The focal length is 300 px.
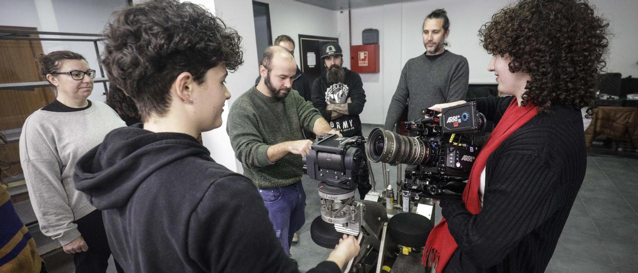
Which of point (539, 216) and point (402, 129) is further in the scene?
point (402, 129)

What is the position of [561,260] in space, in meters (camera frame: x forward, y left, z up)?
(2.17, -1.77, -0.90)

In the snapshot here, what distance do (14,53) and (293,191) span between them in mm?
2521

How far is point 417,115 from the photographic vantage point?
91.7 inches

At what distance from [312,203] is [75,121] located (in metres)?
2.18

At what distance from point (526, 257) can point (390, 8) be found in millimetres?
5548

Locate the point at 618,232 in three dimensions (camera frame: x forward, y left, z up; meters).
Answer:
(2.45, -2.47, -0.79)

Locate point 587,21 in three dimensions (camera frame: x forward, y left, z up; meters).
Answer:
(0.81, -0.73, 0.31)

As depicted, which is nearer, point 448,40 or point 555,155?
point 555,155

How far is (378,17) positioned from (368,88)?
1406 mm

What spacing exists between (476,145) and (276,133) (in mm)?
971

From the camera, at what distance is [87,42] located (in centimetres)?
273

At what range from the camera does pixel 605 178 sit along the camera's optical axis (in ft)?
11.4

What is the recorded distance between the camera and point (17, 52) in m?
2.35

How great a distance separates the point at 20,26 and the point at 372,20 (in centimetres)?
512

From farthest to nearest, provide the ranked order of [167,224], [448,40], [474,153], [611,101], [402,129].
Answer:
[448,40], [611,101], [402,129], [474,153], [167,224]

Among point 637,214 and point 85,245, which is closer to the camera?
point 85,245

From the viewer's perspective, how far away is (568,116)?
2.77 ft

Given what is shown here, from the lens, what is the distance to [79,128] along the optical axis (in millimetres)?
1555

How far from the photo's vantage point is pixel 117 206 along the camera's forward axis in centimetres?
60

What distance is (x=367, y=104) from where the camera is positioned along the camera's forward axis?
6.41m

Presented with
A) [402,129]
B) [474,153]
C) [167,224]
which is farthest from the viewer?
[402,129]

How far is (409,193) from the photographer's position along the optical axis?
1.16 metres
